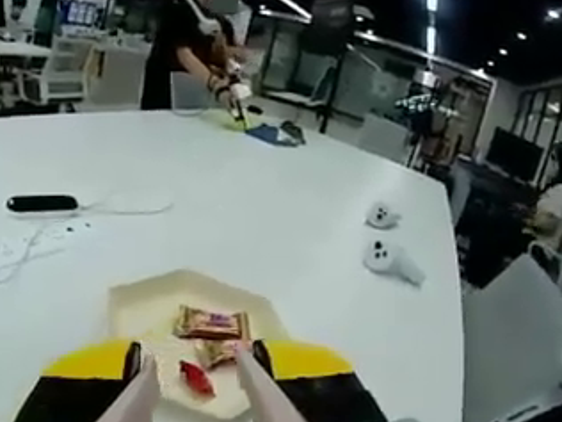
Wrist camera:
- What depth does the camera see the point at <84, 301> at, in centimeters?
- about 37.9cm
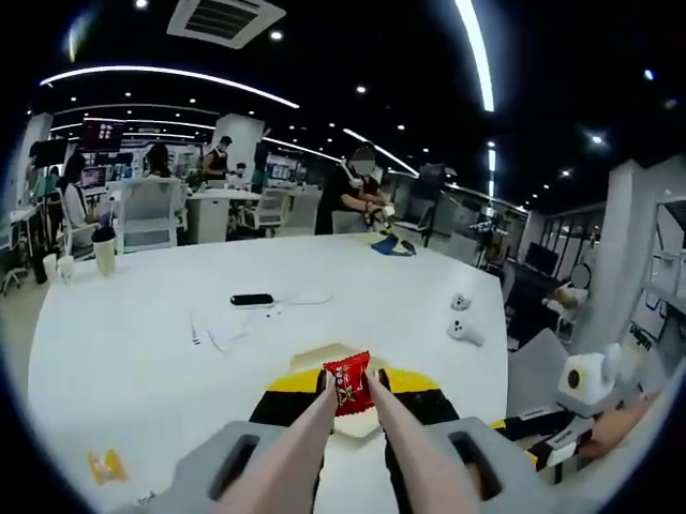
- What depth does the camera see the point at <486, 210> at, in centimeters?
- about 477.9cm
